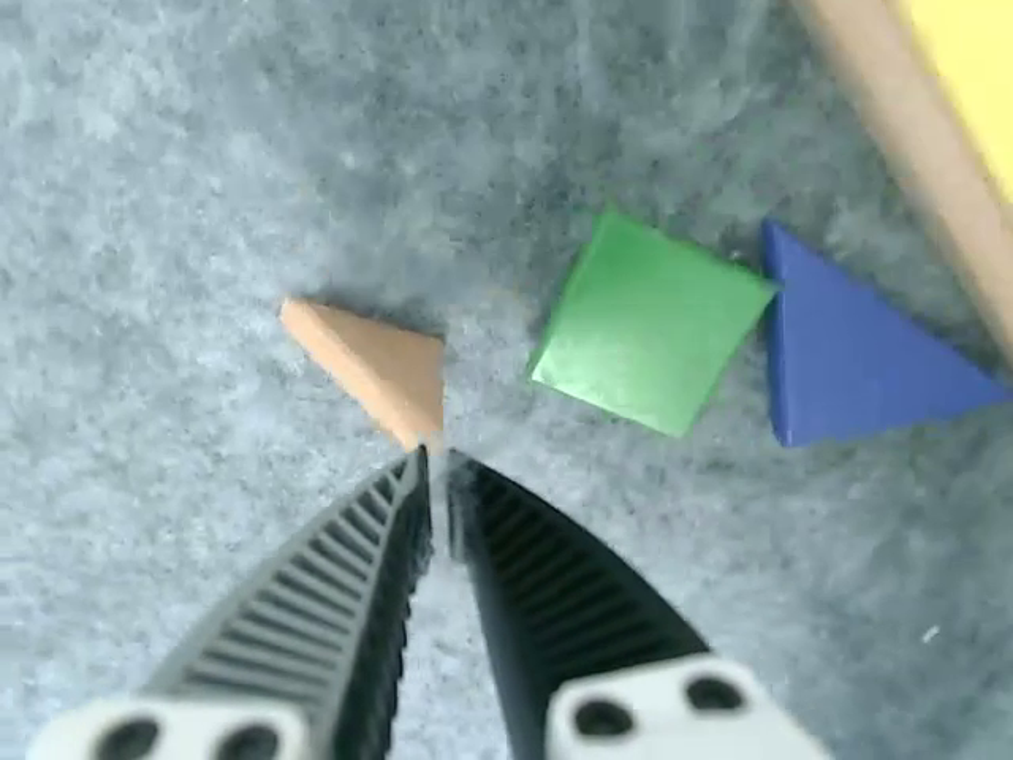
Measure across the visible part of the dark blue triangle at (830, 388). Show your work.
Physical size: about 3.3 cm
Edge pixels: (789, 445), (891, 307)
Size in pixels = sqrt((891 - 789)^2 + (445 - 307)^2) = 172 px
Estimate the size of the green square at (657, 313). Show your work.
Physical size: about 3.7 cm
Edge pixels: (613, 411), (690, 244)
Size in pixels = sqrt((690 - 613)^2 + (411 - 244)^2) = 184 px
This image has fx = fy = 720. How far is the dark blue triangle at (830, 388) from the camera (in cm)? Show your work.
Distance from the camera = focal length * physical size / size in pixels = 720 * 3.3 / 172 = 13.8 cm
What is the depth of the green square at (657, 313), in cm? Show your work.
Distance from the camera = focal length * physical size / size in pixels = 720 * 3.7 / 184 = 14.5 cm
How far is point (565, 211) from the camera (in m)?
0.14
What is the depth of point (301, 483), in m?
0.18
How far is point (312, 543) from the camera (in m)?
0.10
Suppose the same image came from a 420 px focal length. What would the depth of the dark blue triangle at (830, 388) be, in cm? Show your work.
Distance from the camera = focal length * physical size / size in pixels = 420 * 3.3 / 172 = 8.1 cm
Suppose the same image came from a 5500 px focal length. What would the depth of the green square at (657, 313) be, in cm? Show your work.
Distance from the camera = focal length * physical size / size in pixels = 5500 * 3.7 / 184 = 110.6 cm
